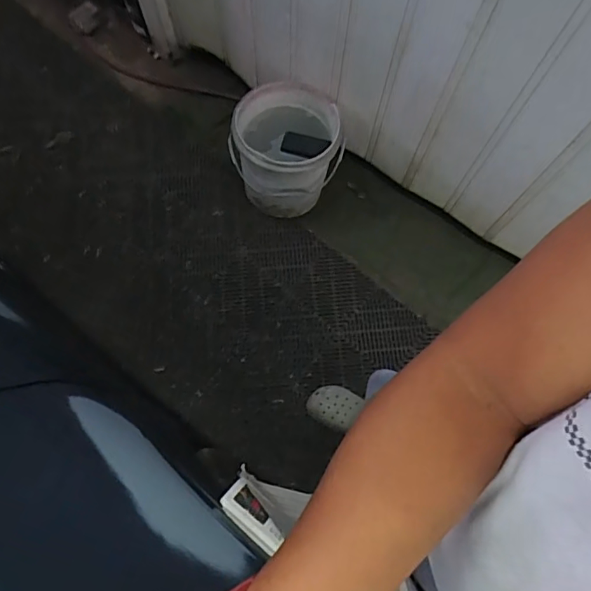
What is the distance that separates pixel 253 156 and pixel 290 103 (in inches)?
9.04

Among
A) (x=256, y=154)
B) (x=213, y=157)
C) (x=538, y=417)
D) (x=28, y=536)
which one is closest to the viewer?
(x=538, y=417)

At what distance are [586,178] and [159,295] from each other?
3.828 ft

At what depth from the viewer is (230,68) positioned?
66.40 inches

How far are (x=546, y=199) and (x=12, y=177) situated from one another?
1576mm

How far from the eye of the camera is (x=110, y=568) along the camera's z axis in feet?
1.429

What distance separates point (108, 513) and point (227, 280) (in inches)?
42.98

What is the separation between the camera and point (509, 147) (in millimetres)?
1123

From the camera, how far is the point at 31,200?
1606 millimetres

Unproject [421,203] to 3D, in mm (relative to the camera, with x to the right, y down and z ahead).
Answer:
(416, -305, 1621)

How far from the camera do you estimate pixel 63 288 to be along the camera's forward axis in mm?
1379

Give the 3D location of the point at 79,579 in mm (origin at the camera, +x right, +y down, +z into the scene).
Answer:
(-184, 241, 418)

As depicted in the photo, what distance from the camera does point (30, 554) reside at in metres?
0.410

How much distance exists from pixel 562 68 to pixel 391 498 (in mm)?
992

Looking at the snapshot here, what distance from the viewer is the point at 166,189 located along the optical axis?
63.77 inches

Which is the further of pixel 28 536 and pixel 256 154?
pixel 256 154

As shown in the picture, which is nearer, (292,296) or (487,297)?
(487,297)

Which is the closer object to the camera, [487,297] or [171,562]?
[487,297]

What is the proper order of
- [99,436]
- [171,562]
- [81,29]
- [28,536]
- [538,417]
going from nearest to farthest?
[538,417], [28,536], [171,562], [99,436], [81,29]

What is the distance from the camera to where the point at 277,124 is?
1420mm

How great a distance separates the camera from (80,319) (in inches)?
55.20

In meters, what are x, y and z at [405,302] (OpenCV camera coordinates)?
(0.346, 0.021, 1.546)

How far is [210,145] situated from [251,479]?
1038mm
